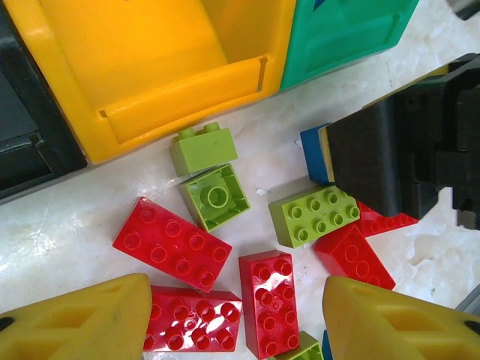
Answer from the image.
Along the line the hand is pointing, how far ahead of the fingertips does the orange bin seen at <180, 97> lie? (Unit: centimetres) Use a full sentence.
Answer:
Ignoring sideways offset, the orange bin seen at <180, 97> is ahead of the fingertips along the approach axis by 8.7 cm.
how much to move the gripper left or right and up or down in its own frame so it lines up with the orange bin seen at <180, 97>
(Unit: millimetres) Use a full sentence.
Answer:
The alignment correction needed for the orange bin seen at <180, 97> in the gripper's frame is 30 mm to the left and 44 mm up.
